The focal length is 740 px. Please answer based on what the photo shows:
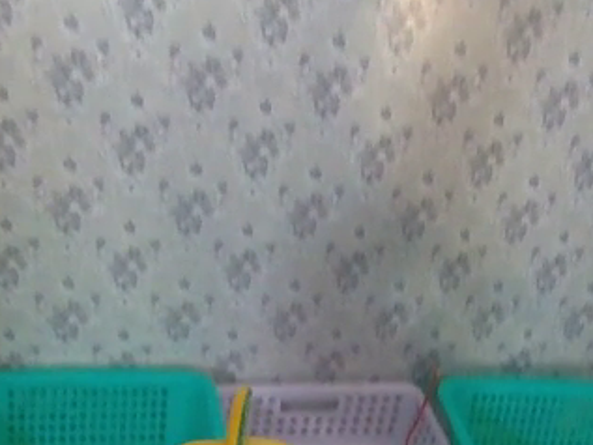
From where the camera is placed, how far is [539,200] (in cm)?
78.8

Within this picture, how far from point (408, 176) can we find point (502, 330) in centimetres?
24.6

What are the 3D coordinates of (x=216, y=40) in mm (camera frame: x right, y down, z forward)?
(-70, -157, 626)

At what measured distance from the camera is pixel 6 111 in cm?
61.3

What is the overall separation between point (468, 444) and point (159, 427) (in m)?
0.319

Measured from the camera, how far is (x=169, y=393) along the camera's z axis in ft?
2.527

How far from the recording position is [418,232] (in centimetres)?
77.3

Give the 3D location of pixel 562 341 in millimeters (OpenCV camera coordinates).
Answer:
(309, 139, 897)

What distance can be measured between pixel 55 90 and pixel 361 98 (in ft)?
0.906

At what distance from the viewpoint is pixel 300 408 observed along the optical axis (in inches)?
32.82

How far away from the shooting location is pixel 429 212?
0.765 meters

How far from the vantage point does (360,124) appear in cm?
69.7

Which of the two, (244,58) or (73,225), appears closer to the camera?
(244,58)

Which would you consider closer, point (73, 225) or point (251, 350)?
point (73, 225)

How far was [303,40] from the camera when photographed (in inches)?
25.36

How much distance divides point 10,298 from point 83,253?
0.089m

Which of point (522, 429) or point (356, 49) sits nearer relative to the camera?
point (356, 49)

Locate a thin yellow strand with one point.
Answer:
[240, 410]
